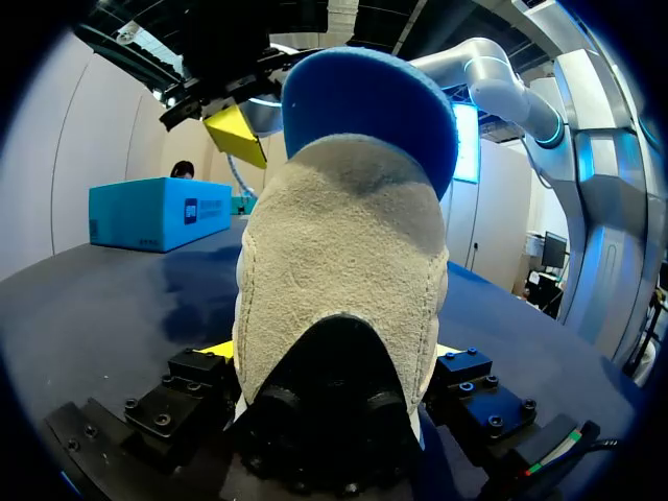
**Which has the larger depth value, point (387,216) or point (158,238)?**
point (158,238)

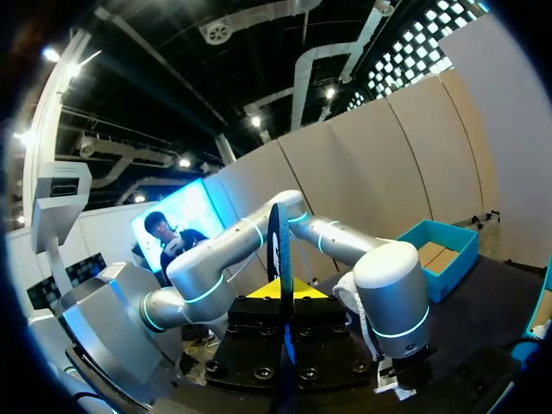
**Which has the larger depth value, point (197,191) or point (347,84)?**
point (347,84)

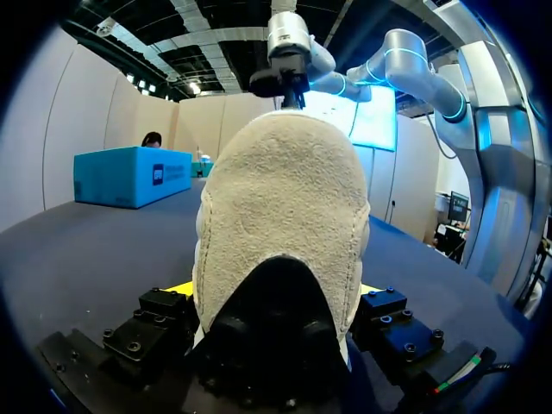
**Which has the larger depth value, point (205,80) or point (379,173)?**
point (205,80)

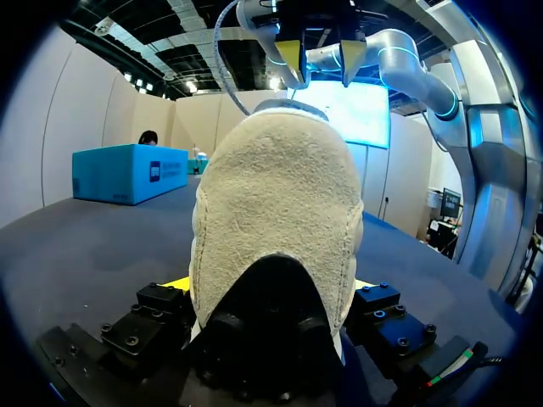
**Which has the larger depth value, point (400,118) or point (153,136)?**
point (400,118)

